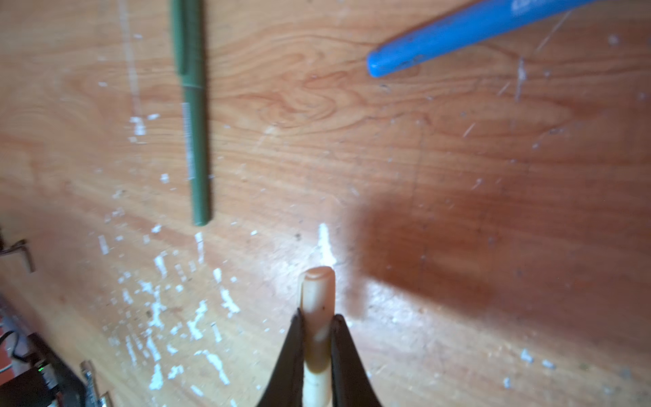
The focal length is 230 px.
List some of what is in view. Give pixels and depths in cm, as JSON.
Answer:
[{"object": "tan cap", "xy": [317, 292], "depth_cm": 8.6}, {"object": "blue pen", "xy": [458, 32], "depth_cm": 7.8}]

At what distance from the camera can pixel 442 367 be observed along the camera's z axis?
105 mm

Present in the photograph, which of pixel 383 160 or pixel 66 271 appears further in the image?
pixel 66 271

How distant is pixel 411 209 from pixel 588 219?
0.056 m

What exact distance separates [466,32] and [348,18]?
0.049 m

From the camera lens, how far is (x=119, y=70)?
180 millimetres

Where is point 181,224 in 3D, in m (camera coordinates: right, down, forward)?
(-0.105, 0.020, 0.175)

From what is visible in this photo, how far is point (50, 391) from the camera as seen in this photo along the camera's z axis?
13.90 inches

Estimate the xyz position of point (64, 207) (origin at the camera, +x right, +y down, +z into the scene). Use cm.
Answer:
(-29.7, 1.1, 26.7)

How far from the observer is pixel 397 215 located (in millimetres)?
104

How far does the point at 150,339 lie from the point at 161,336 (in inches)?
0.92

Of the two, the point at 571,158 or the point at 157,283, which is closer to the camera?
the point at 571,158

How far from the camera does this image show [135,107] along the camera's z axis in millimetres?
178

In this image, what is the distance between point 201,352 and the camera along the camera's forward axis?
0.619 ft

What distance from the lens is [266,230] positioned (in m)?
0.139

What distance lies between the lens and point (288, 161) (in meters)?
0.125

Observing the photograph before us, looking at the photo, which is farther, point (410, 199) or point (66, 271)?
point (66, 271)

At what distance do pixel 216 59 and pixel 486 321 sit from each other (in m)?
0.186
